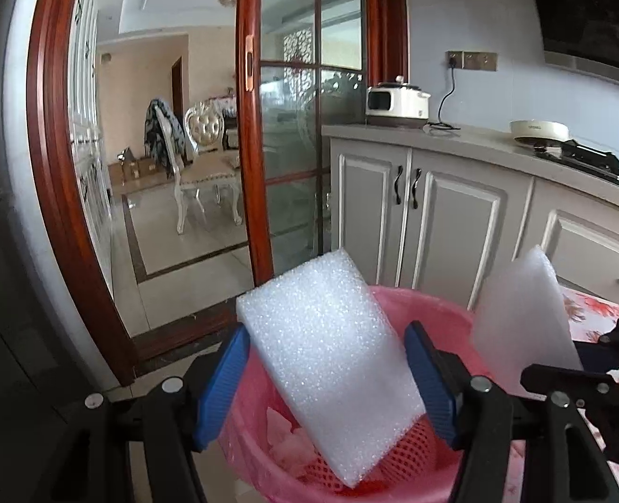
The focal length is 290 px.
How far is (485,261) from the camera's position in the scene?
0.710m

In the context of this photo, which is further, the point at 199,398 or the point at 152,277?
the point at 152,277

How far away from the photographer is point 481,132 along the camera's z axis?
3.424 ft

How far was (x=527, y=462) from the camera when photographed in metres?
0.046

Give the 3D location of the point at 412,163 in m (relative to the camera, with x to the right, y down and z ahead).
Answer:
(0.307, -0.266, 0.812)

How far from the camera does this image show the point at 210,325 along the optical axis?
1261 millimetres

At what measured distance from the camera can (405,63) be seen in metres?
1.200

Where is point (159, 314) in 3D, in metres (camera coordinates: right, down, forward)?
(-0.765, 0.314, 1.319)

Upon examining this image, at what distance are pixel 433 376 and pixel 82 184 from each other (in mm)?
1633

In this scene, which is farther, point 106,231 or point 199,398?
point 106,231

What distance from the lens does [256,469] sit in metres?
0.143

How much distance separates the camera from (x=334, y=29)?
1069 millimetres

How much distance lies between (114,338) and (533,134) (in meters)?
1.609

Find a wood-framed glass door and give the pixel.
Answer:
(253, 132)

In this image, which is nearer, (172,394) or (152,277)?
(172,394)

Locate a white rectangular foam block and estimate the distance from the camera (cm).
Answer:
(328, 360), 10.4 cm

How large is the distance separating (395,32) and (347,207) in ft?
3.272

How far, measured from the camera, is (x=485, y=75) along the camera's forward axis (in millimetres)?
926

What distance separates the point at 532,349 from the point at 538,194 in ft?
2.047

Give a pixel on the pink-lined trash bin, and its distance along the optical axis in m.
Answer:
(289, 481), 0.132 m
